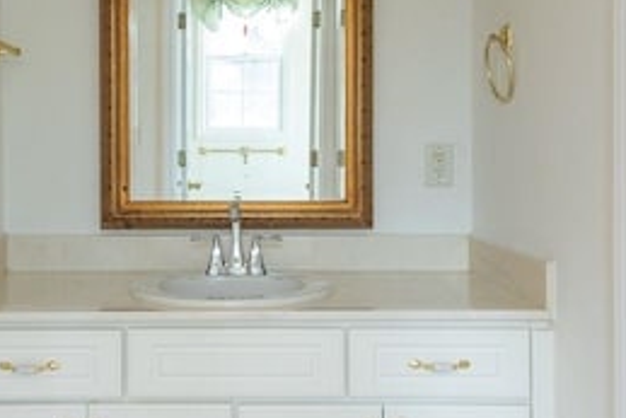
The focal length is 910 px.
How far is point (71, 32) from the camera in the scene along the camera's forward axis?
2.42 metres

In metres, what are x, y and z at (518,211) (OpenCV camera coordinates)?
(0.46, 0.00, 2.13)

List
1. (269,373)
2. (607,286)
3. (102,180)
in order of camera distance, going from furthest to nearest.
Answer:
(102,180)
(269,373)
(607,286)

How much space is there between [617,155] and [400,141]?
105 centimetres

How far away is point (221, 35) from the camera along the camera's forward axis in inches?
94.6

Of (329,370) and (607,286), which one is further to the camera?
(329,370)

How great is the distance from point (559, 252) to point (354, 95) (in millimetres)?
812

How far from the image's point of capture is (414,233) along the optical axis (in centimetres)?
253

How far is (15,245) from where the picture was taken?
242 cm

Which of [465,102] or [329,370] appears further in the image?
[465,102]

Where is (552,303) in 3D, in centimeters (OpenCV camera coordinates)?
(48, 19, 190)

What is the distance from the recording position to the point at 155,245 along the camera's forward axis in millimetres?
2451

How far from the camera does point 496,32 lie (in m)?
2.27

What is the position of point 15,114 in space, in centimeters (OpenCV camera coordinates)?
(-82, -26, 242)

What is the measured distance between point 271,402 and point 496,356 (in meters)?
0.47

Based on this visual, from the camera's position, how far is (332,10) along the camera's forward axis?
244 centimetres

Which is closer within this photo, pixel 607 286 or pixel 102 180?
pixel 607 286

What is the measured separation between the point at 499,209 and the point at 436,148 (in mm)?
311

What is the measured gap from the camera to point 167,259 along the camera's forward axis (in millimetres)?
2457

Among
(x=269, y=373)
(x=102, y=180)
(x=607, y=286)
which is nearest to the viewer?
(x=607, y=286)

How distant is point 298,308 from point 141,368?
352 millimetres

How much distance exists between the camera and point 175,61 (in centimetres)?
242

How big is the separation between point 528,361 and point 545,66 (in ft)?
1.99
